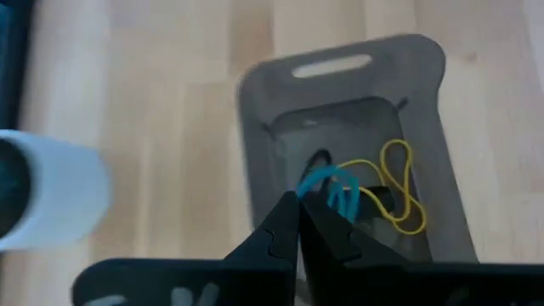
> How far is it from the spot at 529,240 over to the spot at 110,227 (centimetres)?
36.3cm
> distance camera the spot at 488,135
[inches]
9.0in
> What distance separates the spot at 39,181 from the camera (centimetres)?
20.6cm
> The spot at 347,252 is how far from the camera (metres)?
0.063m
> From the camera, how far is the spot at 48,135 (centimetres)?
29.9cm
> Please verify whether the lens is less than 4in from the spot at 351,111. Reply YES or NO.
NO
